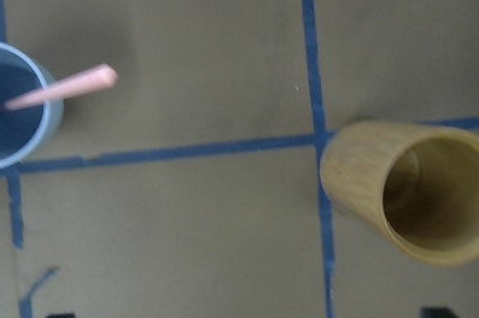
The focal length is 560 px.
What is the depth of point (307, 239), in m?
0.453
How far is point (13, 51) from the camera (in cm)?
33.1
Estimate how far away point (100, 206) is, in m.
0.446
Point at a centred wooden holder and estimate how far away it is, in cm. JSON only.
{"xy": [432, 186], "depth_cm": 41.2}
